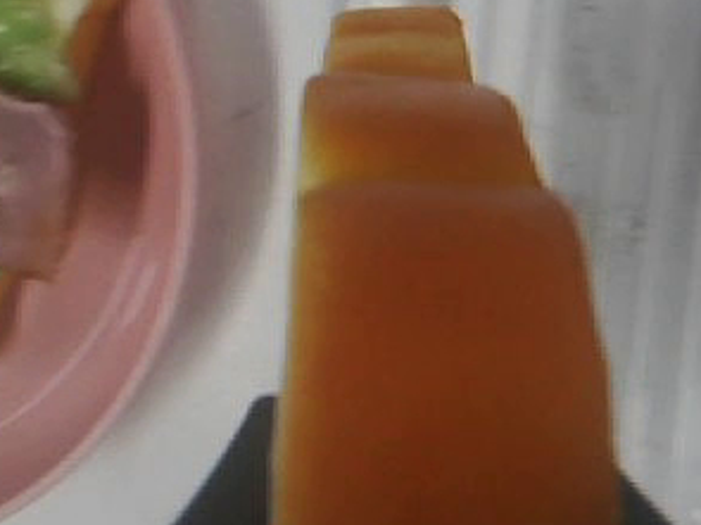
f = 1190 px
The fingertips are 6.4 inches off the tabletop.
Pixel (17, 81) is 1.0 inches above the tabletop.
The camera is 10.9 inches above the tabletop.
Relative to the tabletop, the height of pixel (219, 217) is 0.0 inches.
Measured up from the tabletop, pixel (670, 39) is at 0.0 inches.
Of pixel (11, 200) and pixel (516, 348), pixel (11, 200) is lower.
